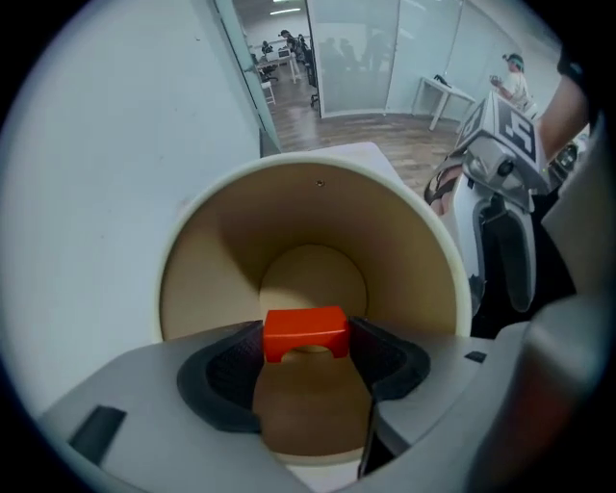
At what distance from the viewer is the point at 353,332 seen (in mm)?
82

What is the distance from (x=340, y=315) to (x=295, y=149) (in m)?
2.248

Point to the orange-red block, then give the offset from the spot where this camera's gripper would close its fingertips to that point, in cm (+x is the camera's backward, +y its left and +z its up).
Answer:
[305,333], offset (2.4, 0.9, -0.3)

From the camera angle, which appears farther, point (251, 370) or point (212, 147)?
point (212, 147)

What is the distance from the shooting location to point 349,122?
1.961 m

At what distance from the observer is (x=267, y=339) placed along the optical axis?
0.081m

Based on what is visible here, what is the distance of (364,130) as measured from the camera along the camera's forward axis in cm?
184.8

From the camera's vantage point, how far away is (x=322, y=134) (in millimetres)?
1900

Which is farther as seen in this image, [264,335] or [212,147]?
[212,147]

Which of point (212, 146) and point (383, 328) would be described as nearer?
point (383, 328)

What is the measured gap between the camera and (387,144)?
168.3cm

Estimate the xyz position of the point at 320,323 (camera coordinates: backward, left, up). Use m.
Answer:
(-0.094, -0.009, -0.054)

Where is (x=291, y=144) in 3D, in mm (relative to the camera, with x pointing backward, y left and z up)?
(-1886, 247, 1502)

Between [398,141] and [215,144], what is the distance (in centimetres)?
240.1

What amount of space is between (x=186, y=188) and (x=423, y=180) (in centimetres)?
217.4

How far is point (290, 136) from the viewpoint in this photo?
6.488 ft

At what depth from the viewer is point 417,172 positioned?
1.449 m

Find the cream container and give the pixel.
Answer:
(197, 274)

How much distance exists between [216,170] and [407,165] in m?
2.068
